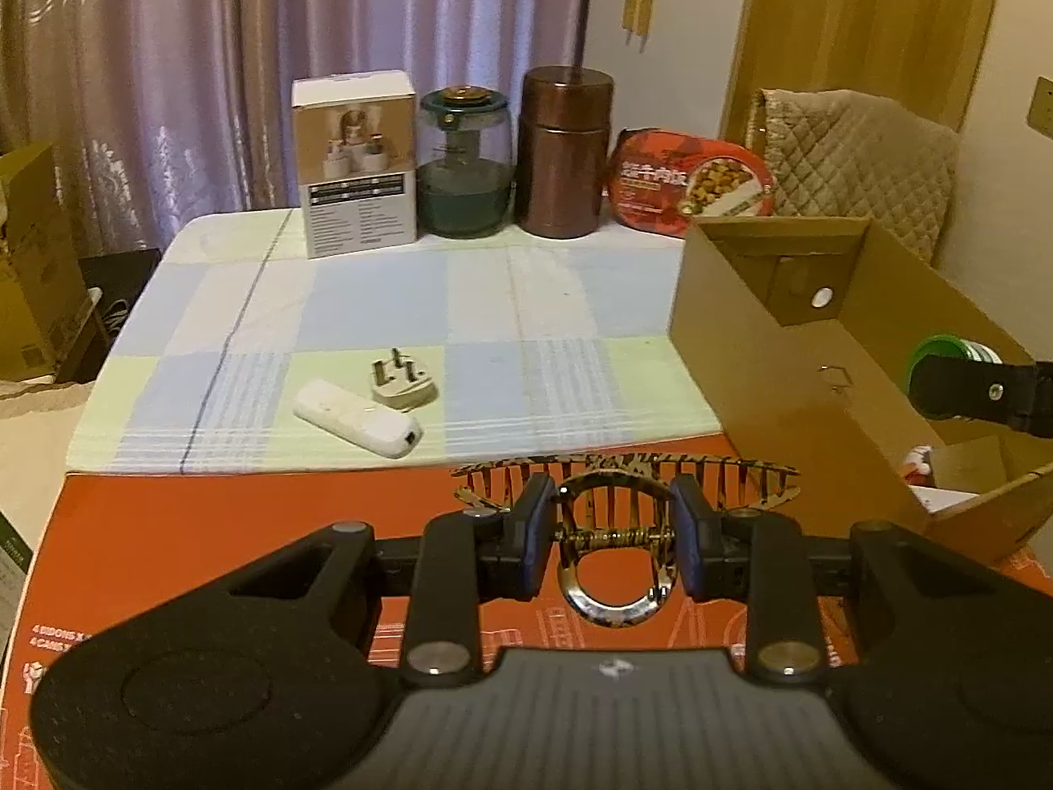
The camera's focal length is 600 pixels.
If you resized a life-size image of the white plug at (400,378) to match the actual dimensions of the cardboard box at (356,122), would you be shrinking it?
no
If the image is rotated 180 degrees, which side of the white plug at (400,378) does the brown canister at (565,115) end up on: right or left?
left
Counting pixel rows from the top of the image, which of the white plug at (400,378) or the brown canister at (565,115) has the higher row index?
the white plug
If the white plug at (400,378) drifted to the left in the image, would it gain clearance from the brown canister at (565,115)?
yes
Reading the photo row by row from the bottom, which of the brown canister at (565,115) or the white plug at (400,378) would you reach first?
the white plug
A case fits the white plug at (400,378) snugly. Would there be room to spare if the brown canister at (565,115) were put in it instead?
no
